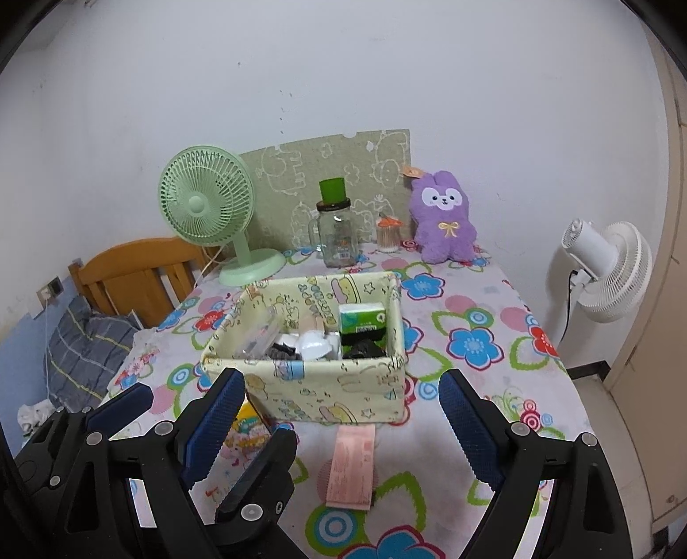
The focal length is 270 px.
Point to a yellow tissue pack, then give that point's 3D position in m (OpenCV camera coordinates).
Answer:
[246, 427], at (-0.093, 0.140, 0.221)

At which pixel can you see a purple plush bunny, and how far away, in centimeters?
(443, 225), 52.9 centimeters

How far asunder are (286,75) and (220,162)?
304 millimetres

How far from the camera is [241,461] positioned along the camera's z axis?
0.22m

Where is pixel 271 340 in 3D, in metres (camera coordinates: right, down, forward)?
(-0.088, 0.074, 0.321)

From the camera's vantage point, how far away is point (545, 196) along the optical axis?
0.57m

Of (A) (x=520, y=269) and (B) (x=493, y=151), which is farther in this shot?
(A) (x=520, y=269)

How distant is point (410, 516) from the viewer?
0.16 meters

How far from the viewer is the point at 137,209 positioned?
2.308 ft

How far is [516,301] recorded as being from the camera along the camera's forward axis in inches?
15.66

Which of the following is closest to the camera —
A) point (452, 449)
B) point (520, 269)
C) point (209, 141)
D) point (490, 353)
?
point (452, 449)

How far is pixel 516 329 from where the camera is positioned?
1.118 ft

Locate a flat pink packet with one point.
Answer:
[352,469]

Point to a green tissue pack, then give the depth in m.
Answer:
(361,318), 0.300 m

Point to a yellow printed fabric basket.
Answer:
[326, 389]

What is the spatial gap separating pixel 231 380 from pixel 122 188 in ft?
3.21

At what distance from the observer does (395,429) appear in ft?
0.80

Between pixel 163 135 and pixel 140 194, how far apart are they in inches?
8.63

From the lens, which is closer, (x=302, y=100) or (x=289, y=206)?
(x=302, y=100)

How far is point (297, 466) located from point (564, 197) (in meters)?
0.87

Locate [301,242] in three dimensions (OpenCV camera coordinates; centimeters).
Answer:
(-11.2, -10.1, 72.6)

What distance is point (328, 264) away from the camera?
1.955 ft
